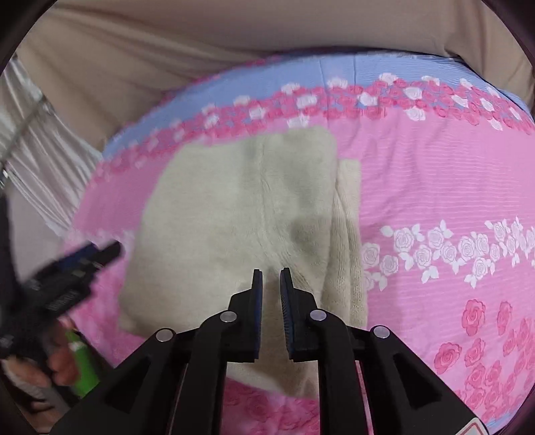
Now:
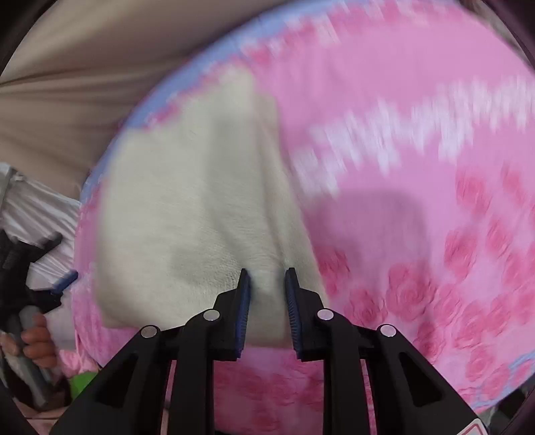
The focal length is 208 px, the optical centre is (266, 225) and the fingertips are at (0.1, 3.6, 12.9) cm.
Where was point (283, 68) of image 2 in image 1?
[367, 126]
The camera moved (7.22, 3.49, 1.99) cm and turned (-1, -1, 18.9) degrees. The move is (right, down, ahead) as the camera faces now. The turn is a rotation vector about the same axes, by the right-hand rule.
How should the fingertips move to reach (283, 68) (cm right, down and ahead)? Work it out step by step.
In image 1: (367, 126)
Lens distortion: too large to triangulate
Estimated depth ≈ 20.4 cm
Right of the camera ≈ 2.1 cm
Down from the camera ≈ -19.6 cm
Offset = (right, down, depth) - fingertips = (2.1, -19.6, 20.4) - (0.1, 3.6, 12.9) = (2.0, -23.2, 7.5) cm
Between the fingers? no
